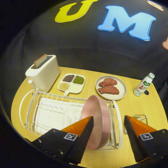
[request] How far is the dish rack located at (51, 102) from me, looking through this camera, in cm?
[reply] 39.2 centimetres
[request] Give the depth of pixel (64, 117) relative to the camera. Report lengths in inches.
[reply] 12.9 inches
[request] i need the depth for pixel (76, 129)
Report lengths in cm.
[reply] 9.3 centimetres
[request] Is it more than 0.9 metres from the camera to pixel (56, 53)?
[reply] no
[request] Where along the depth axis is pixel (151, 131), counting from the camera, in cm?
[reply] 4.9 centimetres
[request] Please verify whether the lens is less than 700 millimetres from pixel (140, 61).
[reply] yes
